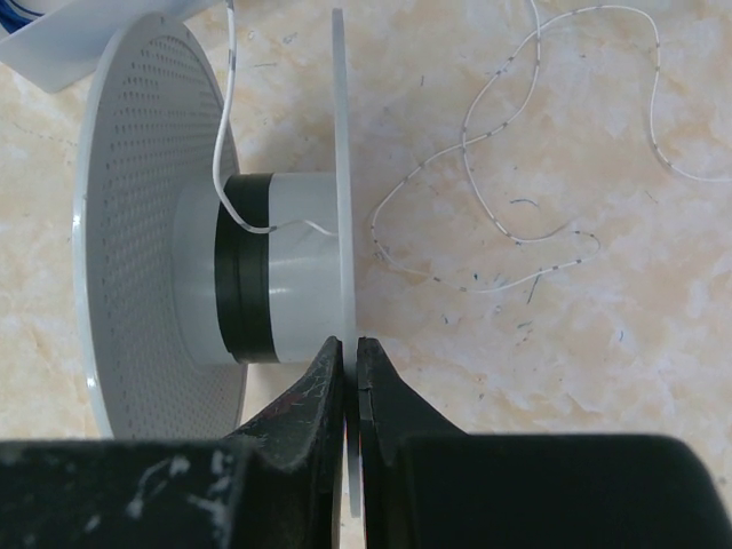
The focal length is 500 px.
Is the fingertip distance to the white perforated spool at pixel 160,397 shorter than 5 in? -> Yes.
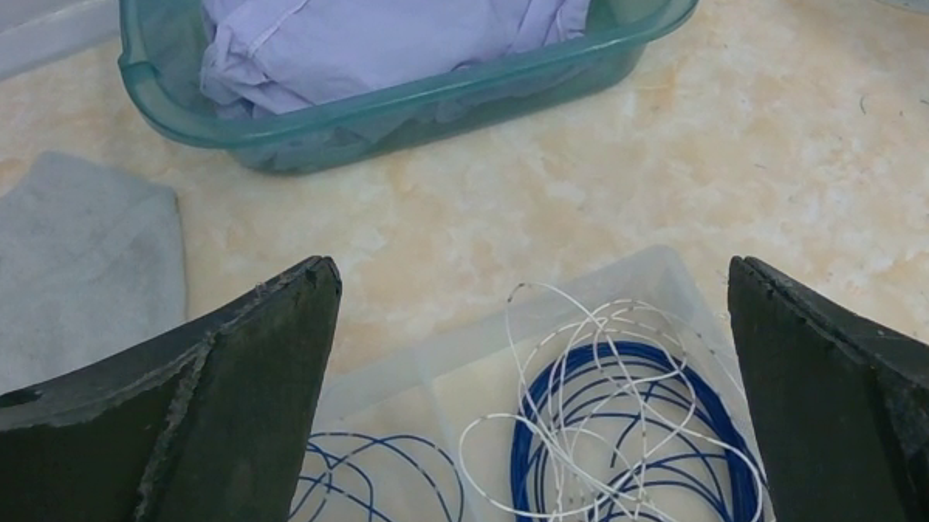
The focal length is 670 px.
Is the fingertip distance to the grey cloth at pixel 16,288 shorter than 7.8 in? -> No.
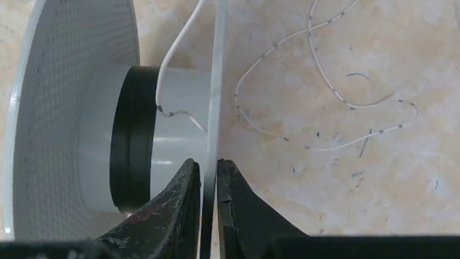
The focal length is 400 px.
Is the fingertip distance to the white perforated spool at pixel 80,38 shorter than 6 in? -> Yes.
